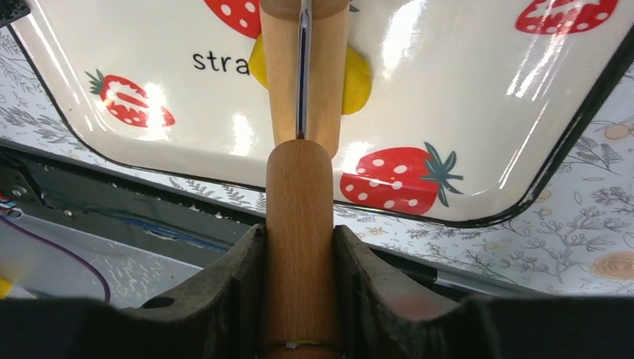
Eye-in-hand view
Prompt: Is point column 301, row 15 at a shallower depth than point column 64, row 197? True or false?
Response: True

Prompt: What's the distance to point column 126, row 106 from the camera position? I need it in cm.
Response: 28.4 cm

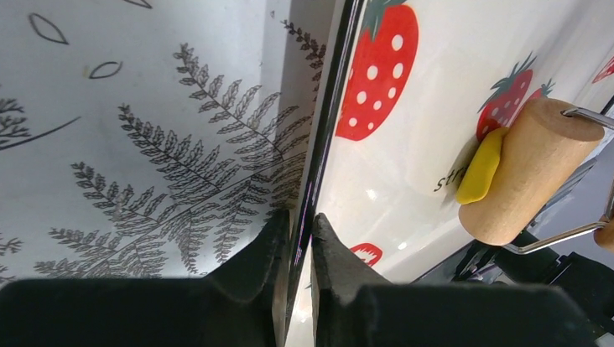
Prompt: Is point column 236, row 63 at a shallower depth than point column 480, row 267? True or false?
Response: True

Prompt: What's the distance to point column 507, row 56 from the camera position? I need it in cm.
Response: 18.0 cm

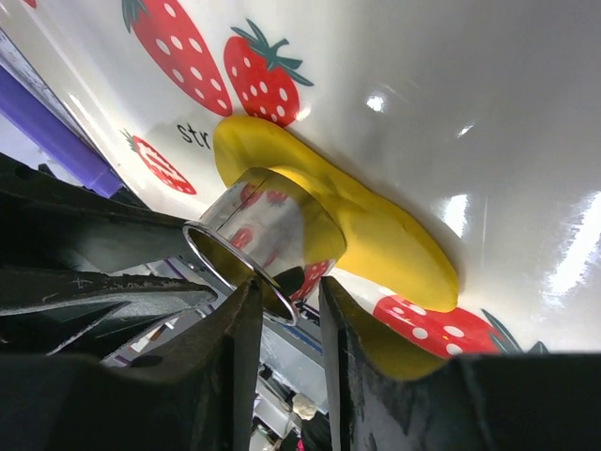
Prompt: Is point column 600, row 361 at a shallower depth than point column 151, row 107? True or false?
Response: True

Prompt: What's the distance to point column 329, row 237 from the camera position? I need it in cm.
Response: 15.7 cm

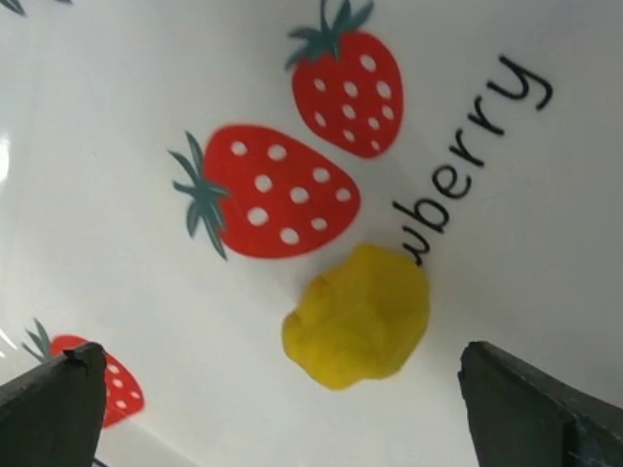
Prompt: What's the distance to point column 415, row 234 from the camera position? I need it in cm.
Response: 18.9 cm

